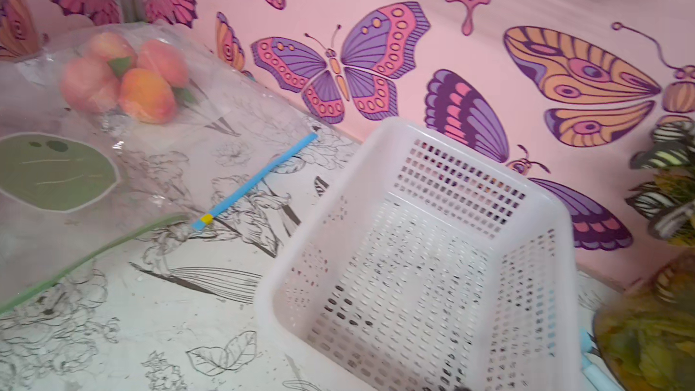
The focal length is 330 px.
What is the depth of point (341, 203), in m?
0.35
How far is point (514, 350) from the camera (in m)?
0.34
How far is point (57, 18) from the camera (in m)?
0.59
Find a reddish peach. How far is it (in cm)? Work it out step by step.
Position in the image: (90, 88)
Edge pixels: (83, 111), (97, 58)
Size in pixels = √((97 - 83)² + (111 - 58)²) = 55 px
Real size ≈ 7.0 cm
Distance = focal length · real size / size in pixels = 330 · 7.0 / 55 = 42.0 cm
